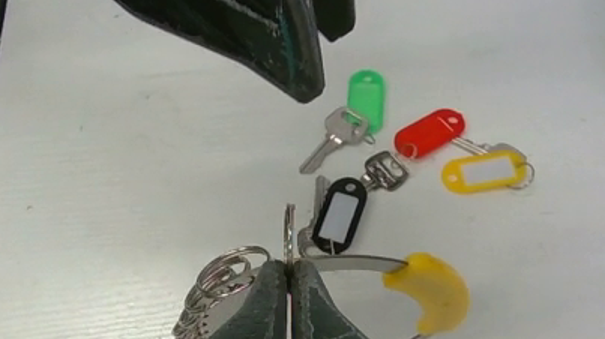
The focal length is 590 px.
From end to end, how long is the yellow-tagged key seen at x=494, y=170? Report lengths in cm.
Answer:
In real life, the yellow-tagged key seen at x=494, y=170 is about 4.9 cm long.
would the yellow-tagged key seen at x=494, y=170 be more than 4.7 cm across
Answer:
no
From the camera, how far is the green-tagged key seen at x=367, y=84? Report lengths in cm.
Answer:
From the lens, the green-tagged key seen at x=367, y=84 is about 36.5 cm away.
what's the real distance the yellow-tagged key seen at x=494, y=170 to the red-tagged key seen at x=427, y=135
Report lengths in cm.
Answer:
The yellow-tagged key seen at x=494, y=170 and the red-tagged key seen at x=427, y=135 sit about 4.3 cm from each other.
